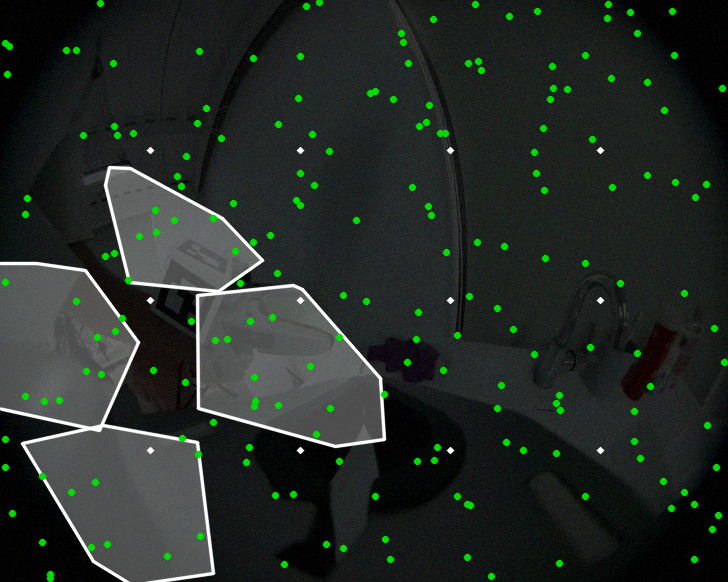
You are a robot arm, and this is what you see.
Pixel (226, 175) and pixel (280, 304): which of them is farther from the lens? That would be pixel (226, 175).
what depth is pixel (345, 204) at Depth: 499 mm.
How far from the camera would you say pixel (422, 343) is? I'd say 425 mm.
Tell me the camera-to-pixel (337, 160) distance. It's roughly 464 mm from the lens.
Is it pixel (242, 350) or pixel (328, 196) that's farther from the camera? I'd go with pixel (328, 196).
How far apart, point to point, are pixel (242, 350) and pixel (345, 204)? 479 mm or so.
